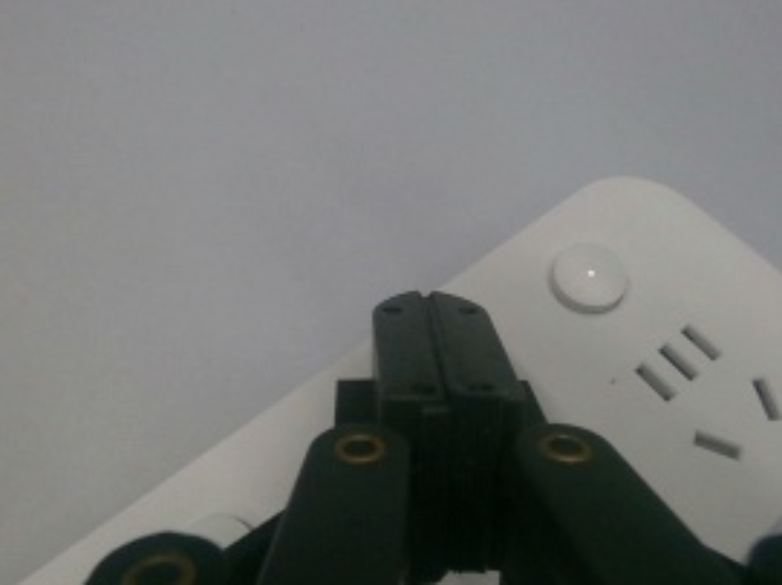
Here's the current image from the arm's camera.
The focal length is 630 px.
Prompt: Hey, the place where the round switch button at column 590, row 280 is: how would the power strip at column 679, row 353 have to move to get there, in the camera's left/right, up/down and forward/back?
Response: Left: 0.6 inches; up: 0.5 inches; forward: 0.2 inches

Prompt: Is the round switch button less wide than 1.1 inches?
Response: Yes

